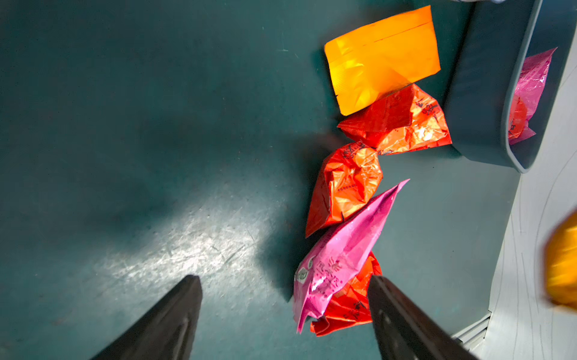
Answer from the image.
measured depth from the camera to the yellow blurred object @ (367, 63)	16 centimeters.
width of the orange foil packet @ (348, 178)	4 centimeters.
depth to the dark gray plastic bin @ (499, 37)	22 centimeters.
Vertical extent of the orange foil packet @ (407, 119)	5 centimeters.
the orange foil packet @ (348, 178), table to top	4 centimeters.
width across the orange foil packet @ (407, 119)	5 centimeters.
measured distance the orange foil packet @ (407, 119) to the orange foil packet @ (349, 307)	15 centimeters.
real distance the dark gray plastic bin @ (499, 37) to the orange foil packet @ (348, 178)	24 centimeters.
